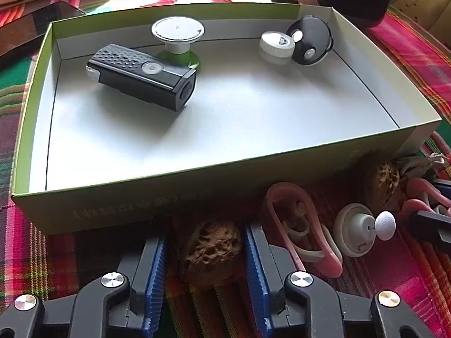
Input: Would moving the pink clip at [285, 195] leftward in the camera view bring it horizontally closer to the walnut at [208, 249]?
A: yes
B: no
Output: A: yes
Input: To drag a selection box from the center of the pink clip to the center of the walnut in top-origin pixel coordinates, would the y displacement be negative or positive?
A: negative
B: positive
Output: B: positive
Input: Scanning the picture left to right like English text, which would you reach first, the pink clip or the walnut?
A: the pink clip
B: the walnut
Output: B: the walnut
